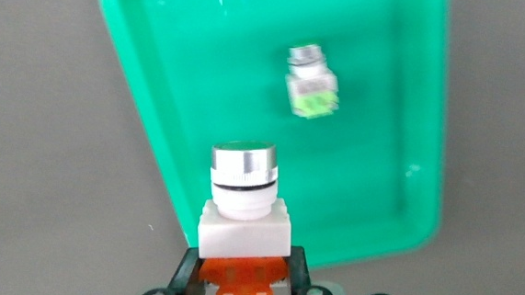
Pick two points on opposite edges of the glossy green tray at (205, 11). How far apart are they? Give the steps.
Actual span ≈ 26.8 cm
Opposite edges: (133, 94), (444, 94)
Apparent span = 444 - 133 = 311 px
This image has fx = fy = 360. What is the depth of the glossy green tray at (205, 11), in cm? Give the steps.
Depth = focal length × actual span / apparent span = 360 × 26.8 / 311 = 31.0 cm
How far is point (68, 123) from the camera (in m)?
0.335
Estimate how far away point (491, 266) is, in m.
0.447
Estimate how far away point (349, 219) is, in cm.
40.1
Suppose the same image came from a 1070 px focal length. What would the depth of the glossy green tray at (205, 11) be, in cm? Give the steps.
Depth = focal length × actual span / apparent span = 1070 × 26.8 / 311 = 92.2 cm
